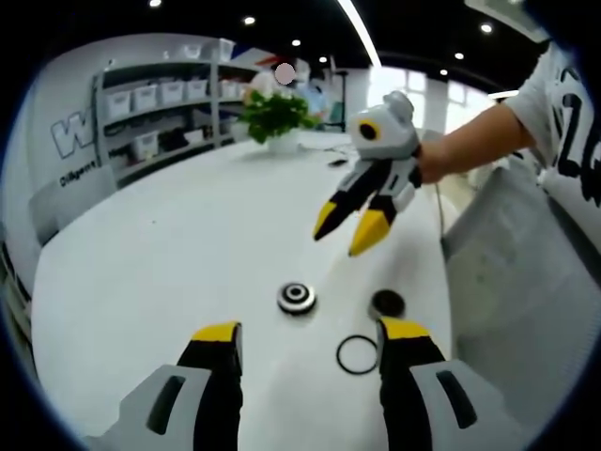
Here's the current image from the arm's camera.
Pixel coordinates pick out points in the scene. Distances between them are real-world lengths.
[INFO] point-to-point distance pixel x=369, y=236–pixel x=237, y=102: 3.142 metres
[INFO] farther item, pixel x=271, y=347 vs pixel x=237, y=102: pixel x=237, y=102
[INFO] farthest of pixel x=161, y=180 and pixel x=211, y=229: pixel x=161, y=180
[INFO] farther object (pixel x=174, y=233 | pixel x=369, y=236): pixel x=174, y=233
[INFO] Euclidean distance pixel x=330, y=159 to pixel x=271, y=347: 0.772 metres
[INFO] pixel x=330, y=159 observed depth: 0.806 metres
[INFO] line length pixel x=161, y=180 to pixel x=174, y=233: 0.510 metres
